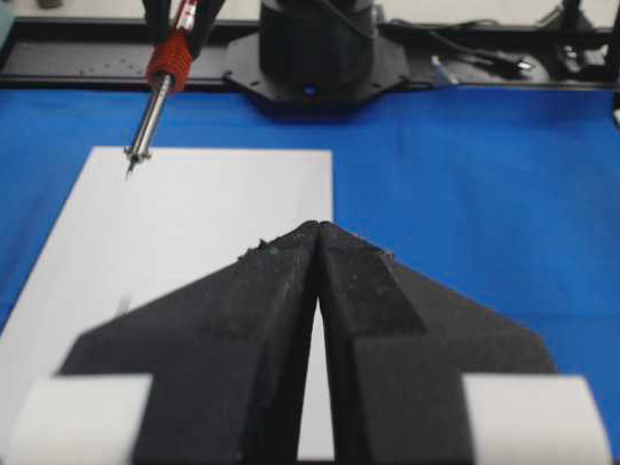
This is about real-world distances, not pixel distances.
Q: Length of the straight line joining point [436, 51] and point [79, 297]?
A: 51.4 cm.
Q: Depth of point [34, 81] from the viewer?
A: 72.5 cm.
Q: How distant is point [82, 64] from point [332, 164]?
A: 33.1 cm.
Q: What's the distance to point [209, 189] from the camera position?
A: 57.7 cm.
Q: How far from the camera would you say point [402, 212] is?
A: 55.8 cm.
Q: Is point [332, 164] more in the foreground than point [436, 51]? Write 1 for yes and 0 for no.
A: 1
